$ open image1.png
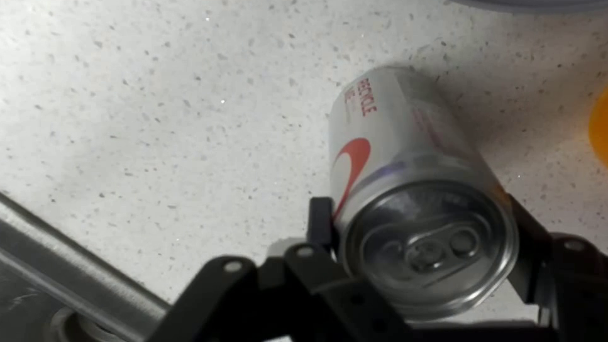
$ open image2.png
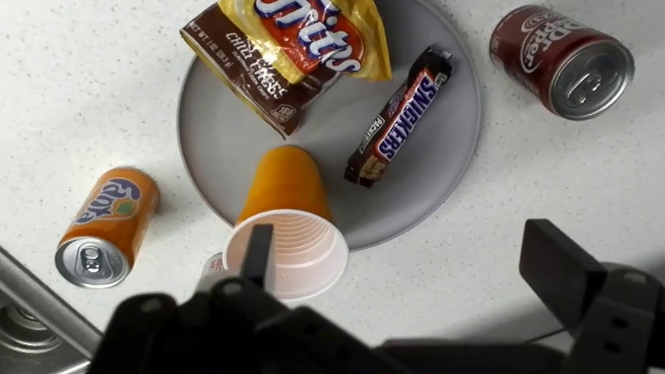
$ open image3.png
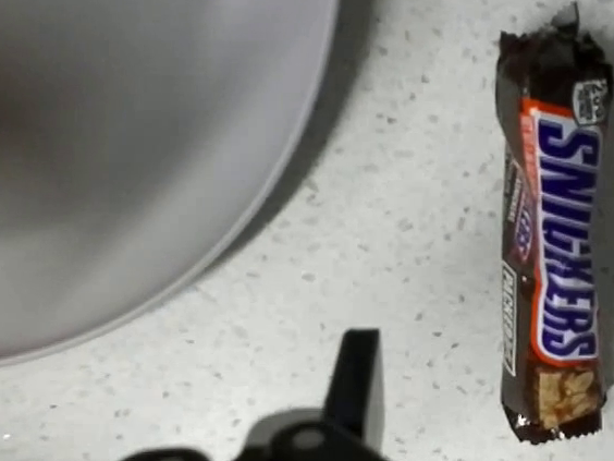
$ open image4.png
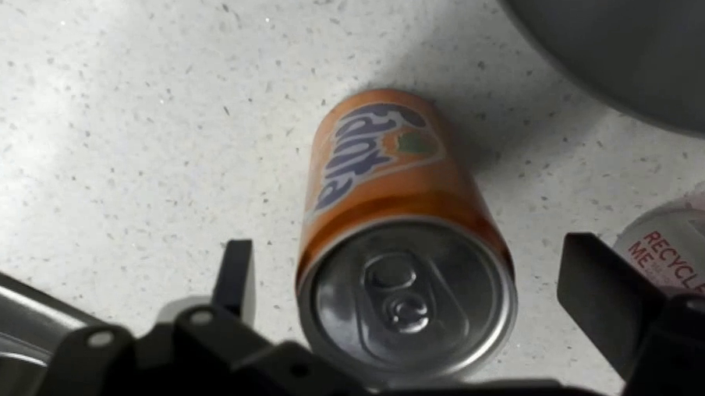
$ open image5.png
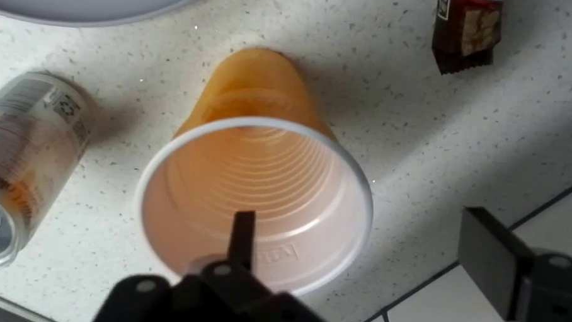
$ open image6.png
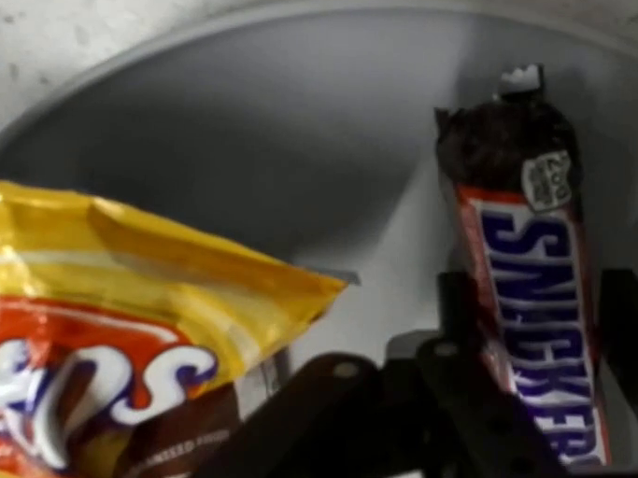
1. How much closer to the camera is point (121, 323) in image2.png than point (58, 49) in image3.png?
5.1 inches
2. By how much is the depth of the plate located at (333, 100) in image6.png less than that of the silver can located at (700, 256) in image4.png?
2.6 inches
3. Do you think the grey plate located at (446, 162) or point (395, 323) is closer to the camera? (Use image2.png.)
the grey plate located at (446, 162)
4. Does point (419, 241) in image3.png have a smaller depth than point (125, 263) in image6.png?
no
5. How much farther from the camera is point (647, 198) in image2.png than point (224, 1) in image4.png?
11.5 inches
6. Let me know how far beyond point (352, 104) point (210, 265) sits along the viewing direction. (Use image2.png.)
2.4 inches
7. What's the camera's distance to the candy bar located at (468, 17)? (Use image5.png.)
9.2 inches
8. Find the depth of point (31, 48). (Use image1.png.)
8.6 inches
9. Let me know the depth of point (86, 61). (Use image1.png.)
8.7 inches
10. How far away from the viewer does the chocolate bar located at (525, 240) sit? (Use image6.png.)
5.2 inches
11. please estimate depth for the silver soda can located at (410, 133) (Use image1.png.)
5.9 inches
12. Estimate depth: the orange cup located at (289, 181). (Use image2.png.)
13.9 inches
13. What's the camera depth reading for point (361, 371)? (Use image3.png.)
5.4 inches
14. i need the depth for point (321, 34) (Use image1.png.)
8.3 inches
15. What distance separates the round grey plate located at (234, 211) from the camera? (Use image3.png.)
9.0 inches
